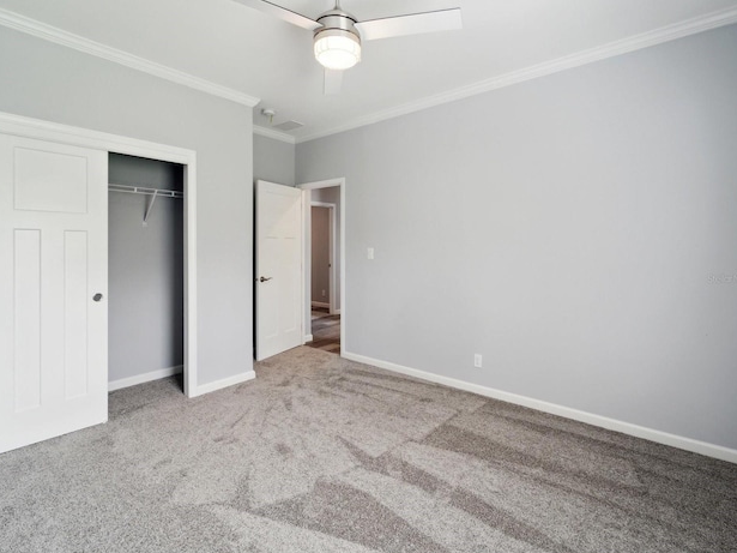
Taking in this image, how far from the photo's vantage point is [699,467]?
2377 millimetres

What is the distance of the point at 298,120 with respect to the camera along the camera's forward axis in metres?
4.40

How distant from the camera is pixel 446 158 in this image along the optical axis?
12.1ft

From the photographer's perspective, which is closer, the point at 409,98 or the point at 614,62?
the point at 614,62

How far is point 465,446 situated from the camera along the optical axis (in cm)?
261

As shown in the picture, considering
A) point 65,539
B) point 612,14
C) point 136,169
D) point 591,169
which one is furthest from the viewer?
point 136,169

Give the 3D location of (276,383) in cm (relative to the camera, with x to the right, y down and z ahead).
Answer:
(-90, 104, 380)

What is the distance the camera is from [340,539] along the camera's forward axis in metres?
1.77

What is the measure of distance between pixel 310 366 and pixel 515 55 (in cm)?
348

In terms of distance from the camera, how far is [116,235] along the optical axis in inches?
142

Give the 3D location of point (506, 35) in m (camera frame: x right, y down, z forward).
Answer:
(0.94, -1.63, 2.65)

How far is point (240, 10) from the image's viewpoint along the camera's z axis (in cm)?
239

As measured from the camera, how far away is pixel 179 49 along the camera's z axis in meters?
2.85

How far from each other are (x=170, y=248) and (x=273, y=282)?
3.93ft

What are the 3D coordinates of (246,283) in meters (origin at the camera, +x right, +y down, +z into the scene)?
(-1.20, 0.07, 3.84)

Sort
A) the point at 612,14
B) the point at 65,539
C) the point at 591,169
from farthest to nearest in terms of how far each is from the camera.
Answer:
the point at 591,169, the point at 612,14, the point at 65,539

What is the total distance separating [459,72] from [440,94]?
428mm

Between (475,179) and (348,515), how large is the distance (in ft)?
9.17

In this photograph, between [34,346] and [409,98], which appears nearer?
[34,346]

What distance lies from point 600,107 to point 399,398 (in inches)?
109

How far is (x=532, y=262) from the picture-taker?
319 cm

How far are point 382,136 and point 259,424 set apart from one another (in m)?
3.03

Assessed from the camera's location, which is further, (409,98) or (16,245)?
(409,98)
